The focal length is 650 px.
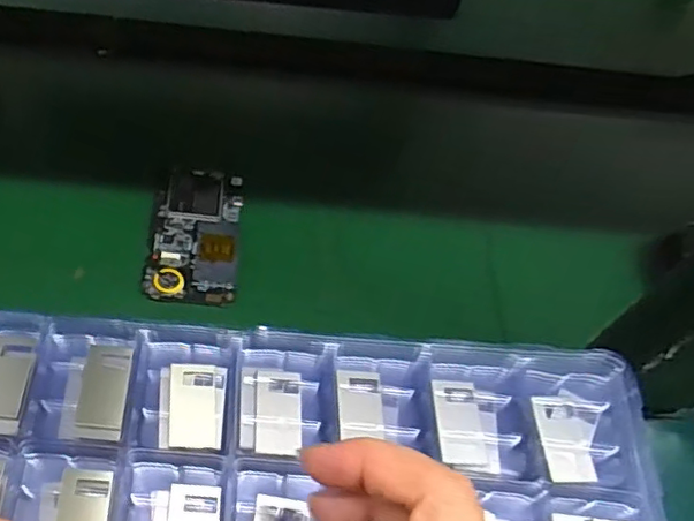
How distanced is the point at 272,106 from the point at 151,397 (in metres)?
0.465

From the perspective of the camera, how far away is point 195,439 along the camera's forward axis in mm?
282

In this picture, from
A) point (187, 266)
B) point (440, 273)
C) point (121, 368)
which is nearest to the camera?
point (121, 368)

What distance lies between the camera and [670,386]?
40.4 centimetres

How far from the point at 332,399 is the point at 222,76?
18.72 inches

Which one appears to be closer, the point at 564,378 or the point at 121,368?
the point at 121,368

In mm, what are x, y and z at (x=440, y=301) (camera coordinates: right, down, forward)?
(64, 33, 508)

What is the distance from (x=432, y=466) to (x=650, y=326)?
248 millimetres

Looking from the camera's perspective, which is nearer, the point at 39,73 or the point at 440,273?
the point at 440,273

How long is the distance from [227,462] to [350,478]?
0.099m

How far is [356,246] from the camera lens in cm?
53.1

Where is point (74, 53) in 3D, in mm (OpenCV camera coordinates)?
(-275, -206, 653)

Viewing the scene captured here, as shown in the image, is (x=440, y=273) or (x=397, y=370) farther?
(x=440, y=273)

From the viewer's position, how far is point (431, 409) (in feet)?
1.055

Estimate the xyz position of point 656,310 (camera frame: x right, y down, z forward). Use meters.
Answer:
(0.160, 0.031, 0.393)

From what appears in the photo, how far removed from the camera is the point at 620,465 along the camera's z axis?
1.077ft

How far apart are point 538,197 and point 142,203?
363mm

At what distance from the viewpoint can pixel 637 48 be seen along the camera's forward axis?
98.3 cm

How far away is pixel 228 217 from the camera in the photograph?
50.3cm

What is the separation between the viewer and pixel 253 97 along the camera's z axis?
2.316 feet

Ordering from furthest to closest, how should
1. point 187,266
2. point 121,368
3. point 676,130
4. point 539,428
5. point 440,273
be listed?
1. point 676,130
2. point 440,273
3. point 187,266
4. point 539,428
5. point 121,368

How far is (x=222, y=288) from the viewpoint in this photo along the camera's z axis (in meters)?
0.460

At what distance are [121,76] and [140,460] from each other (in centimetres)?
51.5
